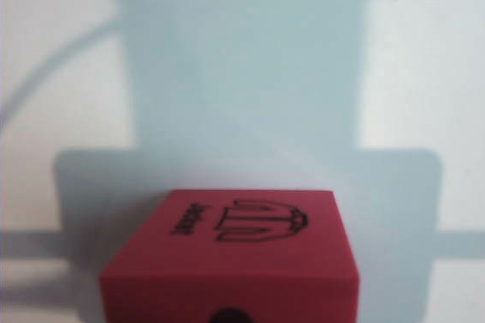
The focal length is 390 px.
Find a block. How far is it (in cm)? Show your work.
Location: (234, 279)
Endpoints: (100, 281), (357, 281)
Size in pixels = 357 - 100 = 257 px
True size ~ 4.7 cm
Distance from the camera = focal length * true size / size in pixels = 390 * 4.7 / 257 = 7.1 cm
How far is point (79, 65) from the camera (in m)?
0.113
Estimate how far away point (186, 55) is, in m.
0.112
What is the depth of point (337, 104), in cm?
11.6
